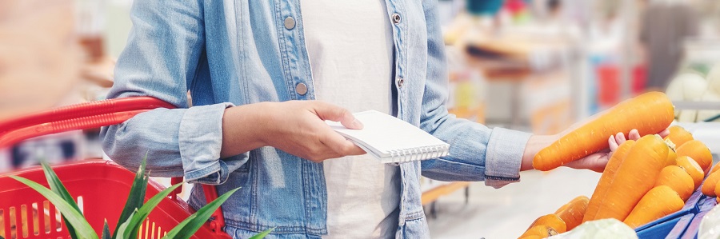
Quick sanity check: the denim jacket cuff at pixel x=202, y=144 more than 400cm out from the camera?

nope

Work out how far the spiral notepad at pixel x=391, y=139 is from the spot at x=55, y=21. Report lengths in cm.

roughly 45.2cm

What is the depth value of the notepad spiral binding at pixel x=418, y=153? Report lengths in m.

roughly 1.530m

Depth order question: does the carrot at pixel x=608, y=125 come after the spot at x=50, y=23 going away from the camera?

yep

